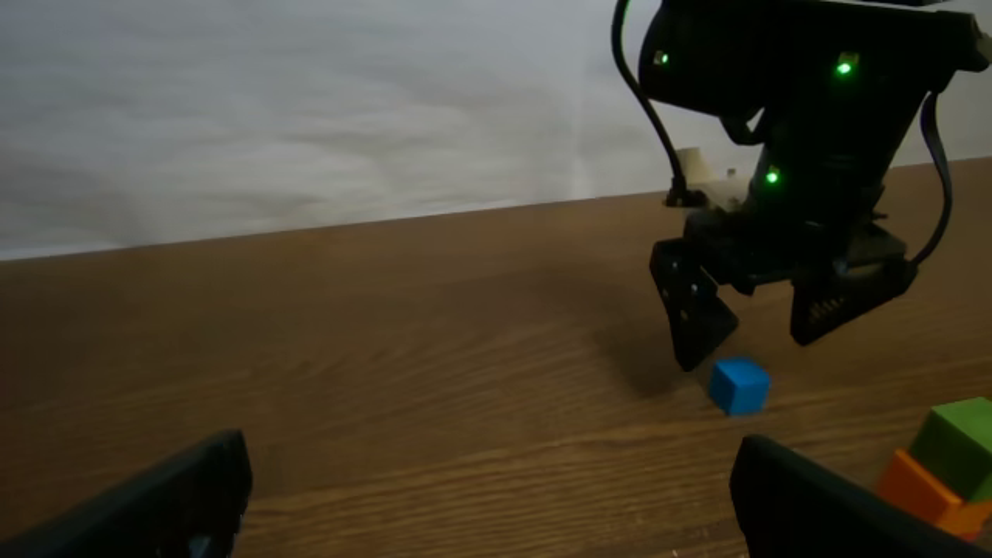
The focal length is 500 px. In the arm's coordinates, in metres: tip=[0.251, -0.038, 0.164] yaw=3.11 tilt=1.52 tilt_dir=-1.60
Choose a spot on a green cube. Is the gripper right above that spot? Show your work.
Green cube: at (966, 442)
Going straight down, the gripper lands: below the picture
Gap right in the picture: about 0.189 m
Gap up in the picture: about 0.091 m
Picture right, in the arm's axes = (cos(yaw), sin(yaw)) = (cos(3.11), sin(3.11)) = (-1.000, 0.032)
Picture up, in the arm's axes = (-sin(yaw), cos(yaw)) = (-0.032, -1.000)
Move = gap right * picture right + gap up * picture up = 0.189 * (-1.000, 0.032) + 0.091 * (-0.032, -1.000) = (-0.192, -0.085) m
New position = tip + move = (0.251, -0.038) + (-0.192, -0.085) = (0.059, -0.123) m
Length of the move = sqrt((-0.192)^2 + (-0.085)^2) = 0.210 m
Lined up (within 0.02 m)? 0.210 >= 0.02, so no
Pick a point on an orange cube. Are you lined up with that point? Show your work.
Orange cube: at (918, 489)
Going straight down, the gripper lands: below the picture
Gap right in the picture: about 0.186 m
Gap up in the picture: about 0.094 m
Picture right, in the arm's axes = (cos(yaw), sin(yaw)) = (cos(3.11), sin(3.11)) = (-1.000, 0.032)
Picture up, in the arm's axes = (-sin(yaw), cos(yaw)) = (-0.032, -1.000)
Move = gap right * picture right + gap up * picture up = 0.186 * (-1.000, 0.032) + 0.094 * (-0.032, -1.000) = (-0.189, -0.088) m
New position = tip + move = (0.251, -0.038) + (-0.189, -0.088) = (0.062, -0.126) m
Length of the move = sqrt((-0.189)^2 + (-0.088)^2) = 0.208 m
Lined up (within 0.02 m)? 0.208 >= 0.02, so no
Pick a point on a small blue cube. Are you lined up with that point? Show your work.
Small blue cube: at (738, 386)
Going straight down, the gripper lands: below the picture
Gap right in the picture: about 0.149 m
Gap up in the picture: about 0.193 m
Picture right, in the arm's axes = (cos(yaw), sin(yaw)) = (cos(3.11), sin(3.11)) = (-1.000, 0.032)
Picture up, in the arm's axes = (-sin(yaw), cos(yaw)) = (-0.032, -1.000)
Move = gap right * picture right + gap up * picture up = 0.149 * (-1.000, 0.032) + 0.193 * (-0.032, -1.000) = (-0.155, -0.188) m
New position = tip + move = (0.251, -0.038) + (-0.155, -0.188) = (0.096, -0.226) m
Length of the move = sqrt((-0.155)^2 + (-0.188)^2) = 0.244 m
Lined up (within 0.02 m)? 0.244 >= 0.02, so no
